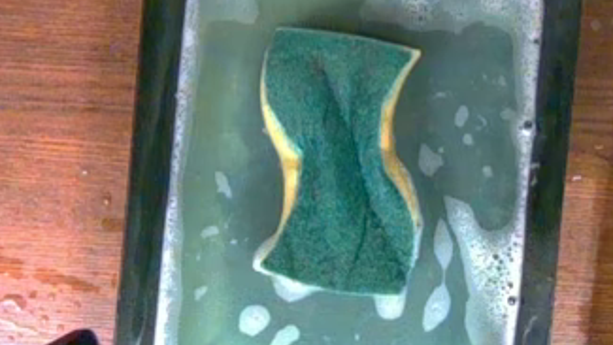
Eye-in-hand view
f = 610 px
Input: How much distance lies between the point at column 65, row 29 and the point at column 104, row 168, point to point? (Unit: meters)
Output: 0.07 m.
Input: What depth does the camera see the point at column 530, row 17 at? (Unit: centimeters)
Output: 28 cm.
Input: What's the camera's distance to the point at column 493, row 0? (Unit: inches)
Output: 11 in.
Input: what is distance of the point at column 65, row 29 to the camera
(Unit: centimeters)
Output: 32 cm.
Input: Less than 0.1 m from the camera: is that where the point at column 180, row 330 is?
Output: No.
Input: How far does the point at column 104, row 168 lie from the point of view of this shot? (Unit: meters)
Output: 0.31 m.
